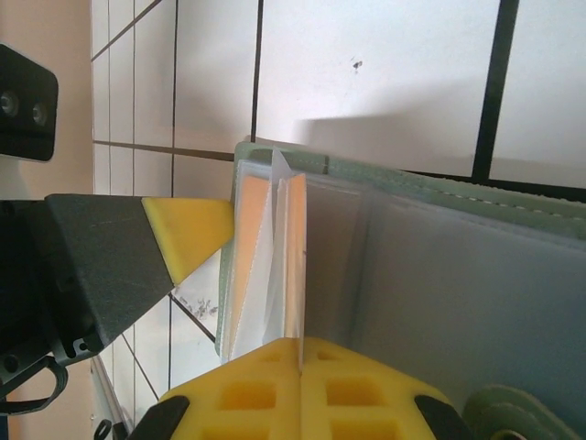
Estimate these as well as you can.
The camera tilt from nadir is 53°.
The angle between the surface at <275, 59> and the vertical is 90°.
